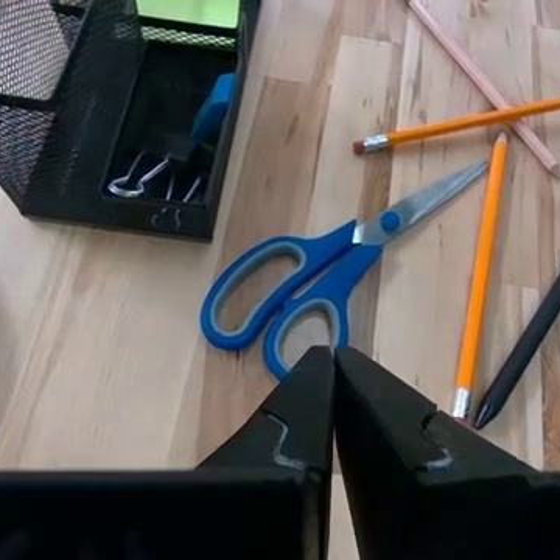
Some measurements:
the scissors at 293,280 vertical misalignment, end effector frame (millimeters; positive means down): 31
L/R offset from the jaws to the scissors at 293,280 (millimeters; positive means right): -12
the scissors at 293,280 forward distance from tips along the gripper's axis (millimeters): 147
